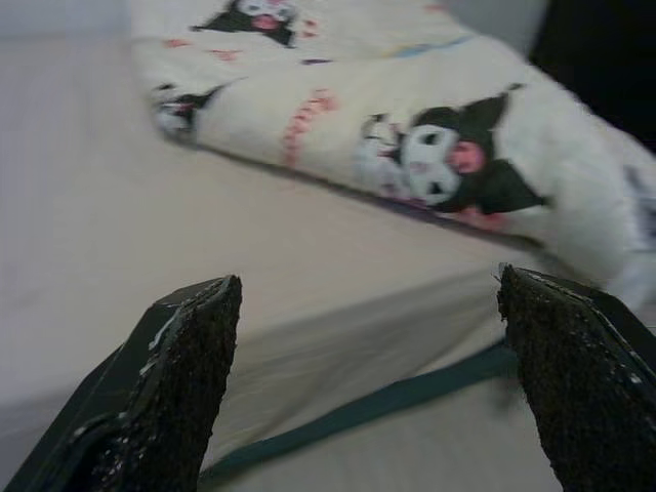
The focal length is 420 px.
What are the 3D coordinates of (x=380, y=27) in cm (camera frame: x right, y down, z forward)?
(10.5, -45.7, 86.7)

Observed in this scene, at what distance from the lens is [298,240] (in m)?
0.532

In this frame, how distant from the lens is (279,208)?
566 millimetres

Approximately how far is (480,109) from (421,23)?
1.487 feet

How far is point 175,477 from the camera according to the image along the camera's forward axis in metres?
0.069

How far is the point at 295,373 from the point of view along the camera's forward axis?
21.01 inches

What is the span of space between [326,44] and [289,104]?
33.0 cm

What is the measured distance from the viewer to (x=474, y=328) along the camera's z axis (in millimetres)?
598

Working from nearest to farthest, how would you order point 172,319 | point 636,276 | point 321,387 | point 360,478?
point 172,319, point 636,276, point 321,387, point 360,478

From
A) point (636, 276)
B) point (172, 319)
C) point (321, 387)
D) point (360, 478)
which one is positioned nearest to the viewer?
point (172, 319)

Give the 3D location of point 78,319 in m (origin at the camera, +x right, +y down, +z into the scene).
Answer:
(-0.281, 0.082, 0.462)

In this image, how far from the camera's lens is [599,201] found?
0.455 m

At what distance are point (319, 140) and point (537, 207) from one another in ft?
0.923

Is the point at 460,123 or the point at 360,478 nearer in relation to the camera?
the point at 460,123

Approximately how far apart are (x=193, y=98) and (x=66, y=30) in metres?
0.539

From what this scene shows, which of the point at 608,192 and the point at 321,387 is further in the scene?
the point at 321,387

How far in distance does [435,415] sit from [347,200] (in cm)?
50.8

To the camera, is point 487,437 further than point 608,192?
Yes

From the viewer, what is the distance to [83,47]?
892 millimetres

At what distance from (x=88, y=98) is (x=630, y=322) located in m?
0.910

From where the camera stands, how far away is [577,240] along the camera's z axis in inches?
18.77

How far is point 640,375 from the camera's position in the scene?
6.1cm

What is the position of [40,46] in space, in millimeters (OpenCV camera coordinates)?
(-623, -428, 891)
